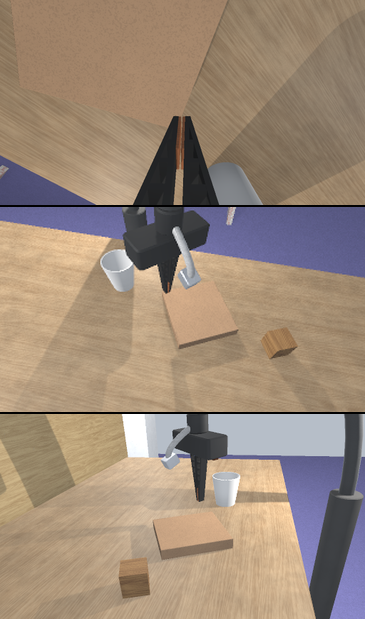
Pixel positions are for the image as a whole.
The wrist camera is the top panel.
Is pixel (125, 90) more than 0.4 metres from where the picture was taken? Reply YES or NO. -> NO
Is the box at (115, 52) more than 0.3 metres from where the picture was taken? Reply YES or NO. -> NO
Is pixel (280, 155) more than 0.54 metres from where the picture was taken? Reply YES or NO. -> NO
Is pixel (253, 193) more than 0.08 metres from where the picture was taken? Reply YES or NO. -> YES
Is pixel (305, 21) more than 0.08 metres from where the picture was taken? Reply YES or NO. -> YES
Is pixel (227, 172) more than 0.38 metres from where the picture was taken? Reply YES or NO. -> NO
